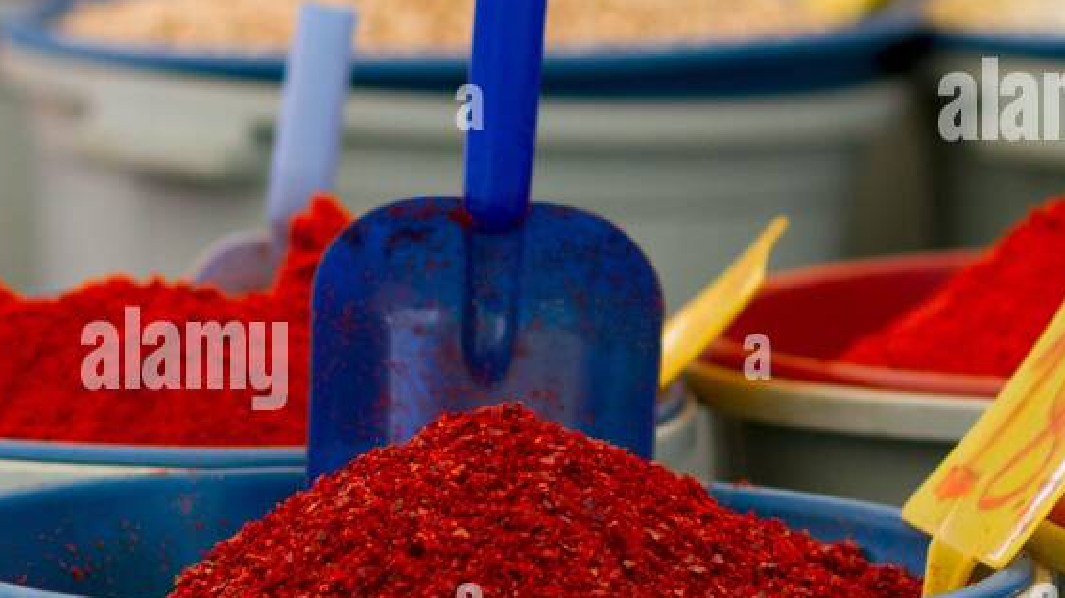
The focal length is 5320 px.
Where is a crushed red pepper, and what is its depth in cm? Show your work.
Pixel: (526, 541)
Edges: (198, 562), (916, 577)
Span in the image = sqrt((916 - 198)^2 + (577 - 562)^2) = 718 px
True span: about 25.6 cm
Depth = focal length * true span / span in the image = 5320 * 25.6 / 718 = 189.7 cm
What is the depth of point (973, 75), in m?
2.688
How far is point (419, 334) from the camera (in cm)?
203.3
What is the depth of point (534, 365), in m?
2.038
